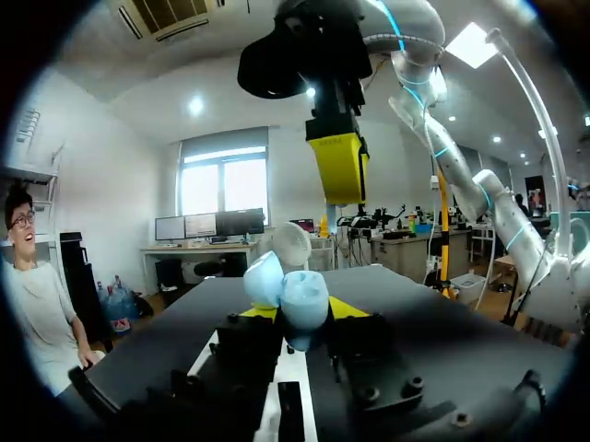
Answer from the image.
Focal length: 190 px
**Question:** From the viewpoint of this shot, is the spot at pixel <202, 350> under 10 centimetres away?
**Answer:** No.

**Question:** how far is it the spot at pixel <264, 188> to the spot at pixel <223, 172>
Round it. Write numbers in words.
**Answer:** Seventy-three centimetres.

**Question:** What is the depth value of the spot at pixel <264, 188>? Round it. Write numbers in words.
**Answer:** Two hundred eighty-eight centimetres.

